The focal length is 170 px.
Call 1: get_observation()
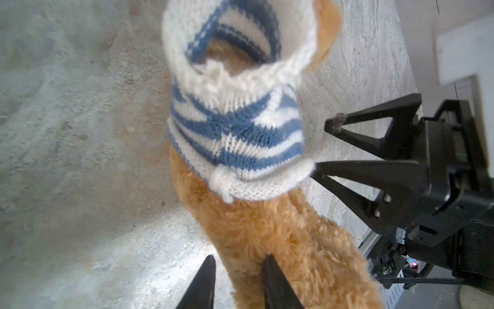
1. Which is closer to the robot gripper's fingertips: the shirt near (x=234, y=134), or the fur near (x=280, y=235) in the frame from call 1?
the fur
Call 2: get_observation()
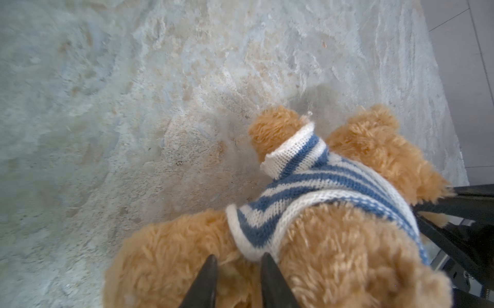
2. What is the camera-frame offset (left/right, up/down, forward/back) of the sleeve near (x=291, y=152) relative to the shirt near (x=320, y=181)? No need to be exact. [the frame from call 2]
left 0.01 m, then up 0.02 m, then forward 0.03 m
